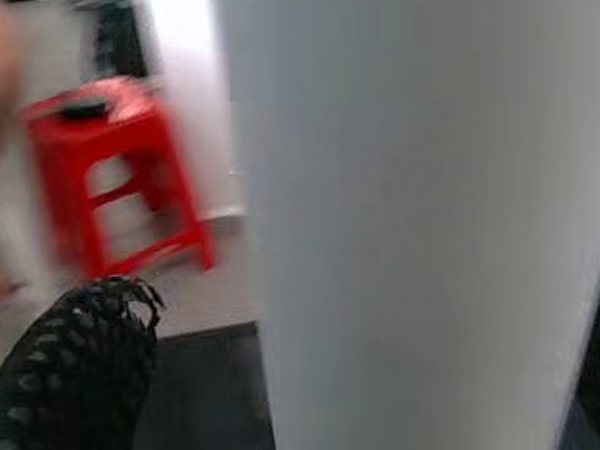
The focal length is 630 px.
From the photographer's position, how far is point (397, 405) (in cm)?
6.2

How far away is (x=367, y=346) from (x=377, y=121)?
0.070ft

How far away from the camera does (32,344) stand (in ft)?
0.232

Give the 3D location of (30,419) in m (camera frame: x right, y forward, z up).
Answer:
(-0.027, 0.061, -0.020)

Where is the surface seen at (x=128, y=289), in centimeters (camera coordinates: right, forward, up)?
(-2.5, 9.0, -0.9)

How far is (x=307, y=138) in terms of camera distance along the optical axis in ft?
0.200

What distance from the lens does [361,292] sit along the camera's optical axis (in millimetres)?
62

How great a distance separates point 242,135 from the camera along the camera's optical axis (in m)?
0.066

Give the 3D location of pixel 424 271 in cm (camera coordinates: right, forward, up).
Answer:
(1.2, 6.1, -0.5)

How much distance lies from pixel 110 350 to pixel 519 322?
0.050 metres

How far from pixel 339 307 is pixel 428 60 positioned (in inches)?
0.95

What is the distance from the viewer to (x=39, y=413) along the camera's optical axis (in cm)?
6.3

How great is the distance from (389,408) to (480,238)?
0.062 feet

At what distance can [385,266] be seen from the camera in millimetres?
61

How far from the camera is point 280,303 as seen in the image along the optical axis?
0.064 m

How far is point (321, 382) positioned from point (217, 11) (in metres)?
0.038

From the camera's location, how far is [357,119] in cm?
5.8
